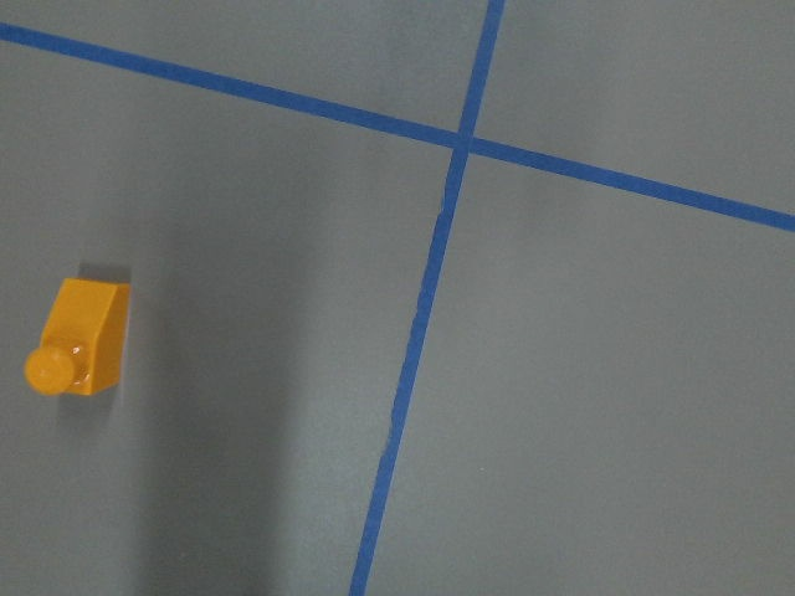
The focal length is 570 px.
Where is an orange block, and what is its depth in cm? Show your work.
Position in the image: (76, 359)
Edge pixels: (70, 393), (82, 279)
Size in the image = √((82 - 70)² + (393 - 279)²) = 115 px
True size ≈ 6.6 cm
Depth = focal length × true size / size in the image = 570 × 6.6 / 115 = 32.7 cm
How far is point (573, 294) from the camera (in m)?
0.37
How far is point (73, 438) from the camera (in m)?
0.36
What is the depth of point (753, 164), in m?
0.37
